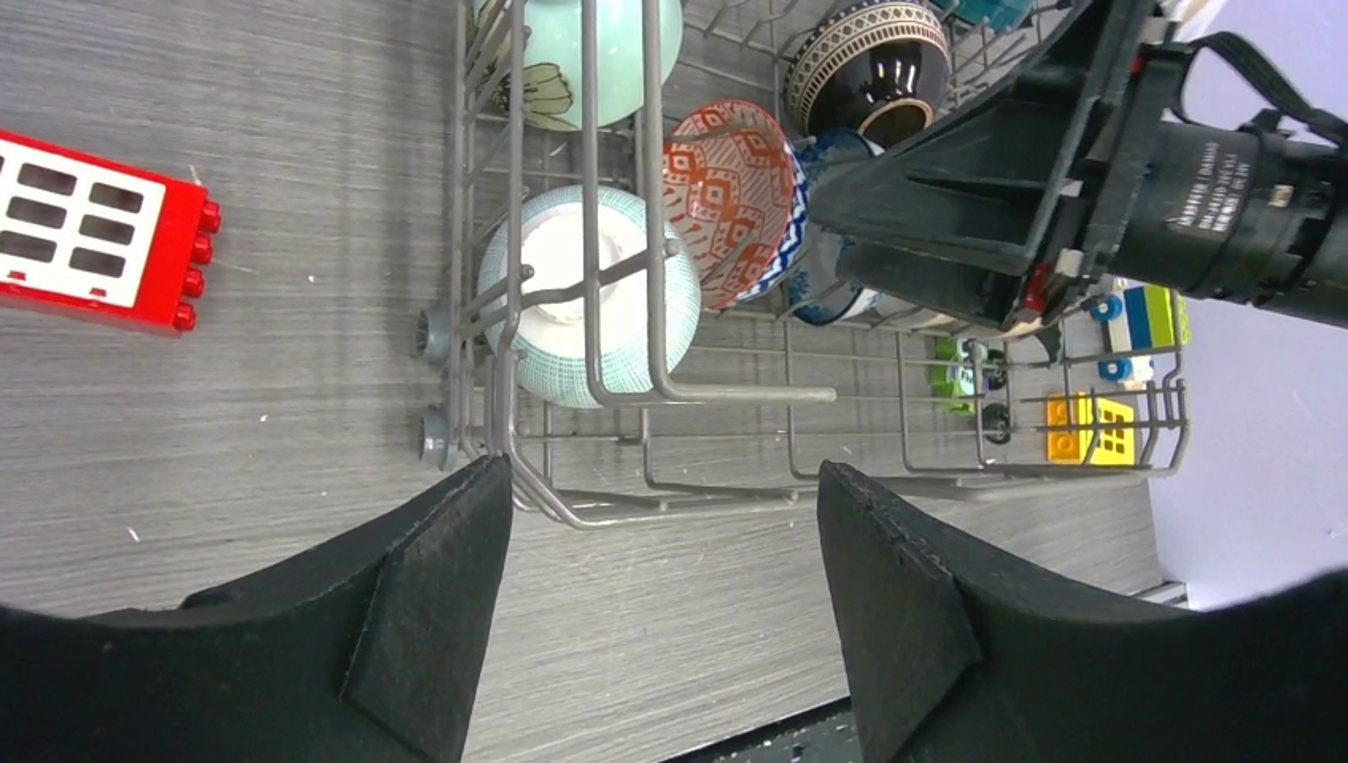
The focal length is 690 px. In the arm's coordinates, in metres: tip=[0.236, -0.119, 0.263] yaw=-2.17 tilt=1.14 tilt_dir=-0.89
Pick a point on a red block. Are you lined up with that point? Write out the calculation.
Red block: pixel (110, 226)
Spot straight below the gripper: (418, 494)
Offset right in the picture ≈ -0.136 m
Offset up in the picture ≈ 0.106 m
Picture right, in the arm's axes = (cos(yaw), sin(yaw)) = (cos(-2.17), sin(-2.17)) = (-0.564, -0.826)
Picture up, in the arm's axes = (-sin(yaw), cos(yaw)) = (0.826, -0.564)
Move = offset right * picture right + offset up * picture up = -0.136 * (-0.564, -0.826) + 0.106 * (0.826, -0.564) = (0.164, 0.053) m
New position = tip + move = (0.236, -0.119) + (0.164, 0.053) = (0.400, -0.066) m
Distance to move = sqrt(0.164^2 + 0.053^2) = 0.172 m
Lined up (within 0.02 m)? 0.172 >= 0.02, so no
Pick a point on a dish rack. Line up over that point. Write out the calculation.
Dish rack: pixel (681, 436)
Spot straight below the gripper: (418, 494)
Offset right in the picture ≈ 0.159 m
Offset up in the picture ≈ 0.040 m
Picture right, in the arm's axes = (cos(yaw), sin(yaw)) = (cos(-2.17), sin(-2.17)) = (-0.564, -0.826)
Picture up, in the arm's axes = (-sin(yaw), cos(yaw)) = (0.826, -0.564)
Move = offset right * picture right + offset up * picture up = 0.159 * (-0.564, -0.826) + 0.040 * (0.826, -0.564) = (-0.057, -0.154) m
New position = tip + move = (0.236, -0.119) + (-0.057, -0.154) = (0.179, -0.273) m
Distance to move = sqrt((-0.057)^2 + (-0.154)^2) = 0.164 m
Lined up already (within 0.02 m)? 0.164 >= 0.02, so no
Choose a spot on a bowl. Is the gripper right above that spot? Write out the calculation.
Bowl: pixel (868, 72)
Spot straight below the gripper: (418, 494)
Offset right in the picture ≈ 0.228 m
Offset up in the picture ≈ 0.261 m
Picture right, in the arm's axes = (cos(yaw), sin(yaw)) = (cos(-2.17), sin(-2.17)) = (-0.564, -0.826)
Picture up, in the arm's axes = (-sin(yaw), cos(yaw)) = (0.826, -0.564)
Move = offset right * picture right + offset up * picture up = 0.228 * (-0.564, -0.826) + 0.261 * (0.826, -0.564) = (0.087, -0.336) m
New position = tip + move = (0.236, -0.119) + (0.087, -0.336) = (0.323, -0.455) m
Distance to move = sqrt(0.087^2 + (-0.336)^2) = 0.347 m
Lined up (within 0.02 m)? 0.347 >= 0.02, so no
